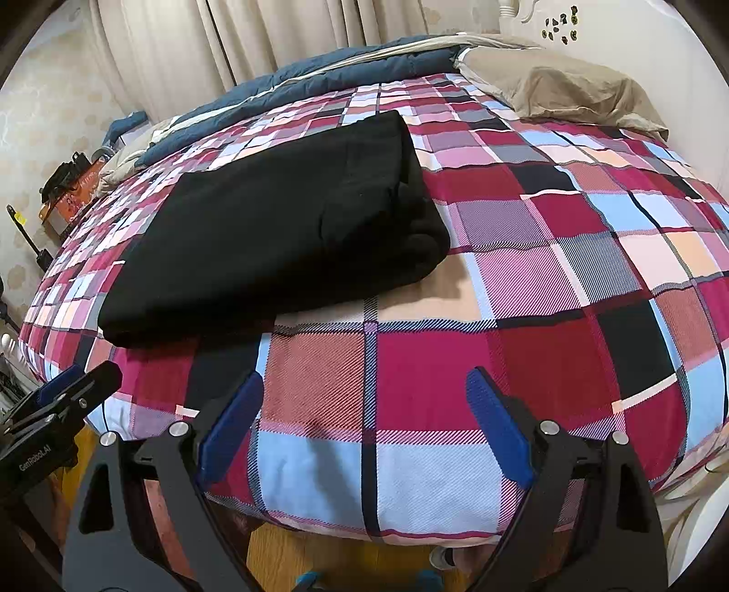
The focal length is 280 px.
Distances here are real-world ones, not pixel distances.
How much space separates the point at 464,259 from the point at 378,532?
0.18 meters

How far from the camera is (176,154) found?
2.387 feet

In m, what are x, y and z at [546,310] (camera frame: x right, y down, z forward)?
(0.111, 0.010, 0.147)

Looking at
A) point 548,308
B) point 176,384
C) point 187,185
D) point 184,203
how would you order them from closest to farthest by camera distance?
point 548,308
point 176,384
point 184,203
point 187,185

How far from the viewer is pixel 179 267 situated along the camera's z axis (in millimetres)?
178

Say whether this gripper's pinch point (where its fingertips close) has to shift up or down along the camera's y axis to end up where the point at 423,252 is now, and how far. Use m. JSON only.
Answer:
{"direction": "up", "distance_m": 0.061}

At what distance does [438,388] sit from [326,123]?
0.52 metres

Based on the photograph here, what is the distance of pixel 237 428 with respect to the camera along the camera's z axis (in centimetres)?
8.2

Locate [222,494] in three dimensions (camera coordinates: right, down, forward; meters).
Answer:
(-0.089, 0.124, 0.124)

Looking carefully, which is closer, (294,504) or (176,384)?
(294,504)

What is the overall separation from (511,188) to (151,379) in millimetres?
366

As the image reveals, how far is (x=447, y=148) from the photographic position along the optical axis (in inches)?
12.02

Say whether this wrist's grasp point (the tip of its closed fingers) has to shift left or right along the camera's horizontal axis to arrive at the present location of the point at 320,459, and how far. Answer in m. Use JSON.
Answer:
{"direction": "left", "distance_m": 0.025}

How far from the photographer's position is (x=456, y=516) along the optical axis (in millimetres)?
99

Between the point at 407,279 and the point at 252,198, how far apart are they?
5.38 inches

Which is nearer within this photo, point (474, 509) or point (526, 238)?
point (474, 509)

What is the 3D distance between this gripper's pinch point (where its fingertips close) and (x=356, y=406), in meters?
0.03

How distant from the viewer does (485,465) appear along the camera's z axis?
0.11 metres

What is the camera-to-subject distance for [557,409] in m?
0.11

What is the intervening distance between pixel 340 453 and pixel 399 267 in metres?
0.11

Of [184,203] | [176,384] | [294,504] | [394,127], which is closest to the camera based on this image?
[294,504]

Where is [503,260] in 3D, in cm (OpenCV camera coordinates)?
(9.6, -2.4, 17.8)

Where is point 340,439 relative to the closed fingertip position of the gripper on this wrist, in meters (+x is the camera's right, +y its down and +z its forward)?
(-0.014, 0.038, 0.002)

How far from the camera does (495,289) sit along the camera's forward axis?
16.6 cm

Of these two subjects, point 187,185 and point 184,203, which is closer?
point 184,203

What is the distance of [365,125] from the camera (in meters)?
0.22

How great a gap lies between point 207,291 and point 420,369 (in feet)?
0.45
